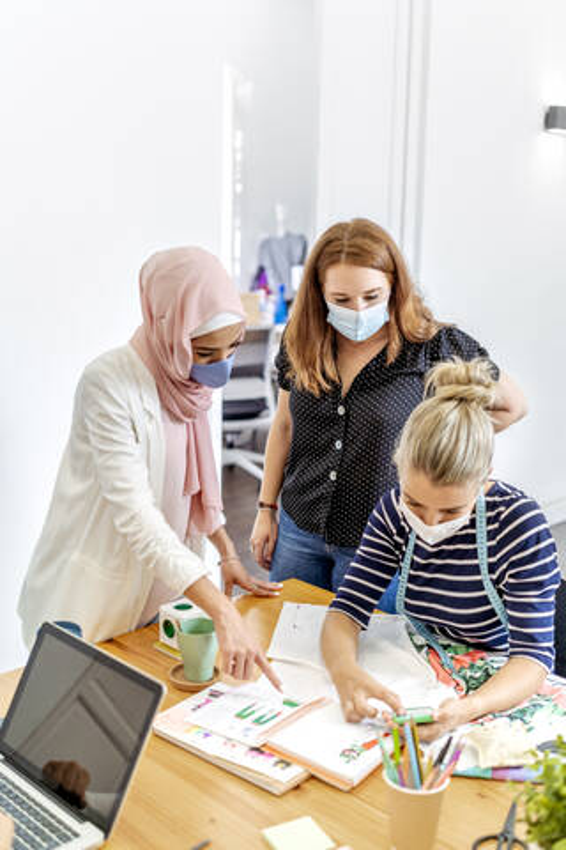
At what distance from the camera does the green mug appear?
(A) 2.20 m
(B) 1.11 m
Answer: A
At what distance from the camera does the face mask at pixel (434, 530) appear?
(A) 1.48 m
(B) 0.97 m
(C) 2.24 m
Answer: C
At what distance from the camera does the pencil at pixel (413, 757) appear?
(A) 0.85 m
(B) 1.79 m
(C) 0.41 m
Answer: B
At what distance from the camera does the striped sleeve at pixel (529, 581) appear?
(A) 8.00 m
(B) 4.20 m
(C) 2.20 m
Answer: C
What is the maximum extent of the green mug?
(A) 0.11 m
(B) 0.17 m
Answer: A
